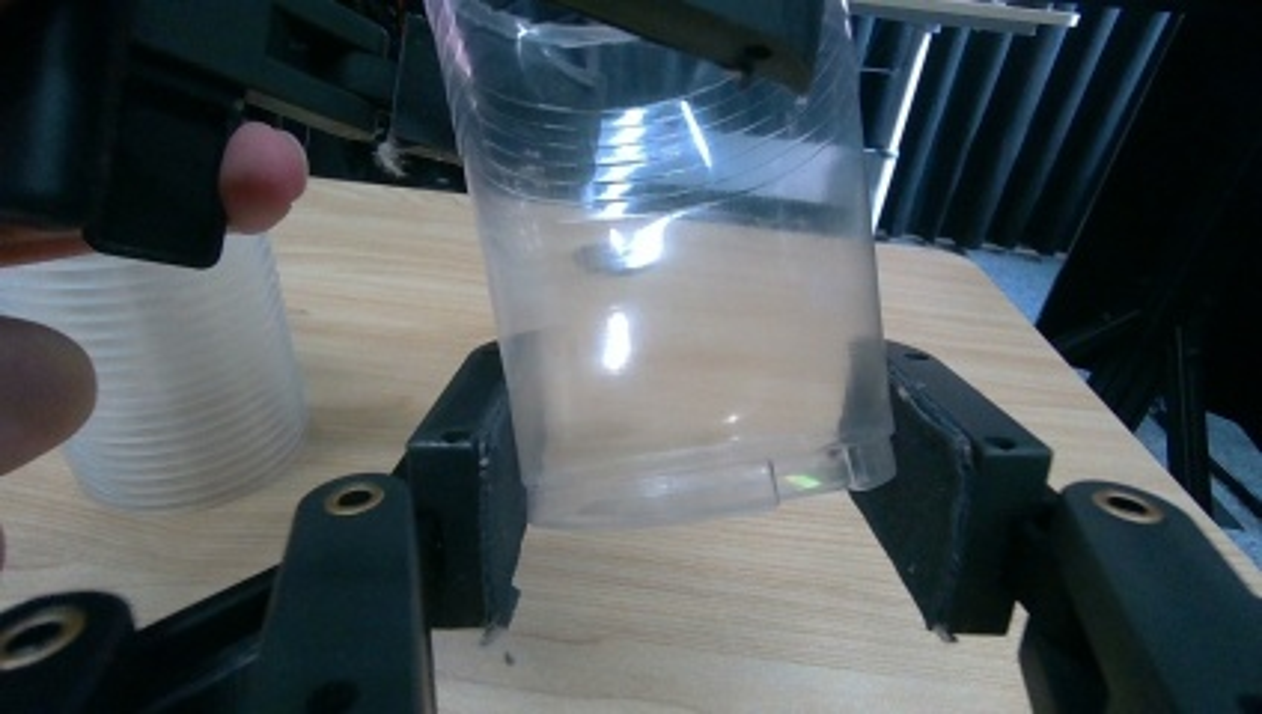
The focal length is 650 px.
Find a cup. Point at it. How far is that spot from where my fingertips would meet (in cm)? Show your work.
Where the fingertips would meet: at (681, 405), depth ≈ 11.2 cm
Cup: at (668, 185), depth ≈ 7.9 cm
Forward = object depth - fingertip depth = 7.9 - 11.2 = -3.3 cm
Right of the fingertips ≈ -0.4 cm
Down from the fingertips ≈ -2.9 cm
Total distance = sqrt(forward^2 + right^2 + down^2) = sqrt((-3.3)^2 + (-0.4)^2 + (-2.9)^2) = 4.4 cm
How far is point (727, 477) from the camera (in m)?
0.082
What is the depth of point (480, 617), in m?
0.079
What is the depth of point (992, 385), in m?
0.312
